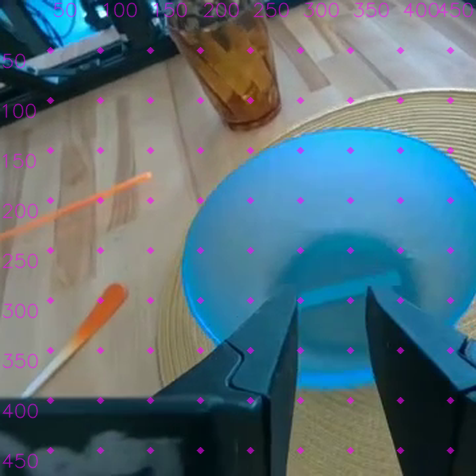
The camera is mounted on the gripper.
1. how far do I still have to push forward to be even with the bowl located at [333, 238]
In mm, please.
203
